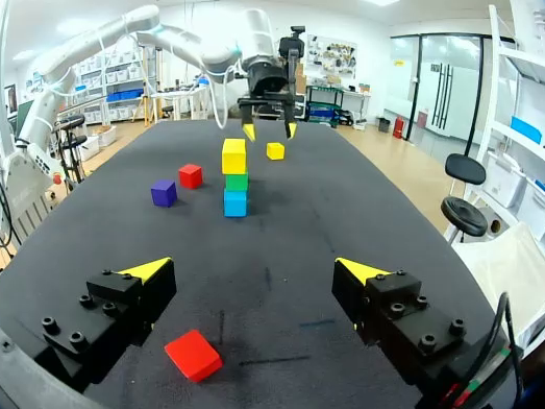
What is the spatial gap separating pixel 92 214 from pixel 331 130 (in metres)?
0.75

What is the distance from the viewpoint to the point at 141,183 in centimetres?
36.0

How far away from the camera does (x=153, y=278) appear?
8.1cm

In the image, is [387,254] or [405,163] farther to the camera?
[405,163]

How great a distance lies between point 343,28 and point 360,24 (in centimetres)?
47.6

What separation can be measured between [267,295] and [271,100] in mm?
425

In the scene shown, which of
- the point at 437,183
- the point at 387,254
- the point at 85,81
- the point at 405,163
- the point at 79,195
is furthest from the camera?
the point at 85,81

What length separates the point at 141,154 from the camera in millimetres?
465

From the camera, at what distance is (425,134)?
137.79 inches

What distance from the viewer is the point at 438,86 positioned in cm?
284.0

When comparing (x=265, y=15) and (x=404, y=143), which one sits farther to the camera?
(x=404, y=143)

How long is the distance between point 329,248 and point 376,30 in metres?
5.70

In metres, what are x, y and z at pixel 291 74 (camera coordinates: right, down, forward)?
(0.249, -1.588, 2.367)

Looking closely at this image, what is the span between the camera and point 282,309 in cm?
19.4

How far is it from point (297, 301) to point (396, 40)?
230.93 inches

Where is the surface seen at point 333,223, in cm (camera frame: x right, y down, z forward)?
(8.9, 2.9, 31.1)

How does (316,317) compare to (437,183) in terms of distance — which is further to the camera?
(437,183)

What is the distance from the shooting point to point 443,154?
310.2cm

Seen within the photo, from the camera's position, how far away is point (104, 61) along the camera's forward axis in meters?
2.87

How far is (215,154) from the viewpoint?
1.600 feet

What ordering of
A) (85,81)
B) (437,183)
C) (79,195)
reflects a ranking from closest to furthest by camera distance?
(79,195)
(437,183)
(85,81)

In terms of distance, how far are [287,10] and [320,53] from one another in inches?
47.62

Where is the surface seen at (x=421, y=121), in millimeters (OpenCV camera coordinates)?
(3121, -1616, 3553)
